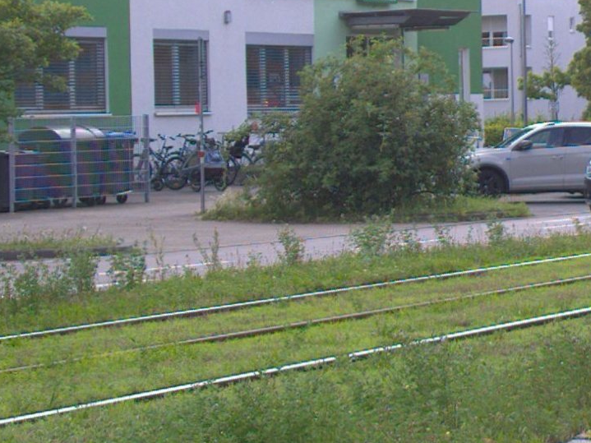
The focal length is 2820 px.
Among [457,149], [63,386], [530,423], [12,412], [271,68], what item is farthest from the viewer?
[271,68]

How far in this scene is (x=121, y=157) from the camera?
50.5 m

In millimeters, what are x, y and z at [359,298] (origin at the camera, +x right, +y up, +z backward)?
(527, -628, -23115)

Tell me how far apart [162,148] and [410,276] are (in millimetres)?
27076

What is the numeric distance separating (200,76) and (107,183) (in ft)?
39.6

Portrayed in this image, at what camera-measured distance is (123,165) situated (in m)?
50.7

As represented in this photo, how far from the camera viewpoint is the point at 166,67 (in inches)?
2372

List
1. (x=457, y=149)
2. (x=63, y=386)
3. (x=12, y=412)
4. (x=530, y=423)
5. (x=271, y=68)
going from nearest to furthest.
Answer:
1. (x=530, y=423)
2. (x=12, y=412)
3. (x=63, y=386)
4. (x=457, y=149)
5. (x=271, y=68)

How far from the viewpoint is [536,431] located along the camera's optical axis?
1094 cm

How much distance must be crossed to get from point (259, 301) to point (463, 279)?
105 inches

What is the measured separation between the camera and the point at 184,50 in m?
60.8

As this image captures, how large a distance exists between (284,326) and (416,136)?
84.4 ft

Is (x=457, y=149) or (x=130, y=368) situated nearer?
(x=130, y=368)

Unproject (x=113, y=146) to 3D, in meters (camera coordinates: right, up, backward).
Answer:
(-3.23, 1.33, -50.34)

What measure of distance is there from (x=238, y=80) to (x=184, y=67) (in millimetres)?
2418

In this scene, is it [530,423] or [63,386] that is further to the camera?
[63,386]

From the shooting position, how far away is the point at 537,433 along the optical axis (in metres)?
10.9

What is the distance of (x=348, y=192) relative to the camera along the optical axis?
152 feet

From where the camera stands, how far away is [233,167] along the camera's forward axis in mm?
56337

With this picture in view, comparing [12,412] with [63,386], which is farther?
[63,386]

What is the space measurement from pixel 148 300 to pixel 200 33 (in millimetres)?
39695

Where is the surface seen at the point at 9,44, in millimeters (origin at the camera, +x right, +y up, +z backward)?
(-3600, 2215, -35597)

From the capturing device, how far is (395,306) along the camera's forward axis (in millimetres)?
22044
